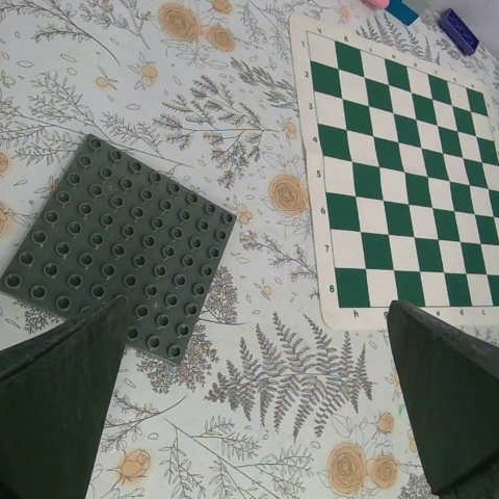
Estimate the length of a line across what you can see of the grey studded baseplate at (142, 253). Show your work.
True size ≈ 12.5 cm
Edges: (41, 211), (211, 282)
Apparent size = √((211 − 41)² + (282 − 211)²) = 184 px
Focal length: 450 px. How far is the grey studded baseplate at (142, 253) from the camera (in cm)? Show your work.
Depth = focal length × true size / apparent size = 450 × 12.5 / 184 = 30.6 cm
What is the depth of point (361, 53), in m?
0.507
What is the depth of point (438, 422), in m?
0.107
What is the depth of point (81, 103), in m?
0.334
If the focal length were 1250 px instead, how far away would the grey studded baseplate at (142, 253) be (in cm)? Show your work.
Depth = focal length × true size / apparent size = 1250 × 12.5 / 184 = 84.9 cm
